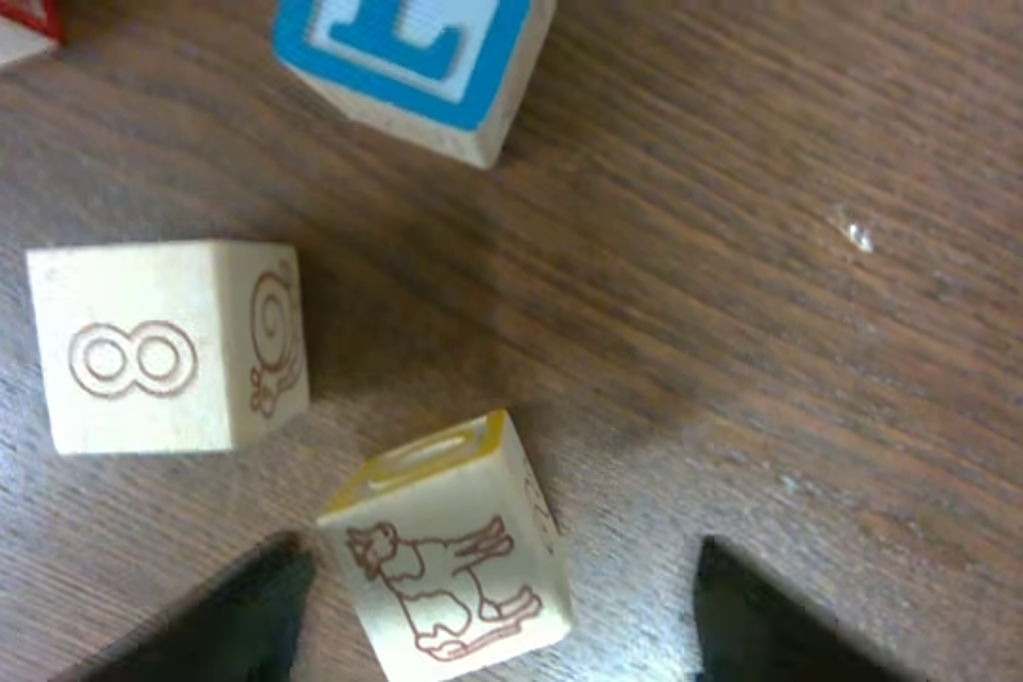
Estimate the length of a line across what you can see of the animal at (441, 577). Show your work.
True span ≈ 1.9 cm
Edge pixels: (398, 598), (512, 544)
Apparent span = √((512 − 398)² + (598 − 544)²) = 126 px
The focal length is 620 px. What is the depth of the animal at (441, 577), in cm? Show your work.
Distance = focal length × true span ÷ apparent span = 620 × 1.9 ÷ 126 = 9.3 cm
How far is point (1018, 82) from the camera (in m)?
0.105
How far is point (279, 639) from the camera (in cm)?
8.4
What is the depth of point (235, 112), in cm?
11.3
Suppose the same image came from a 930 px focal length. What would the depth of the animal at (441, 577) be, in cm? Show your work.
Distance = focal length × true span ÷ apparent span = 930 × 1.9 ÷ 126 = 14.0 cm
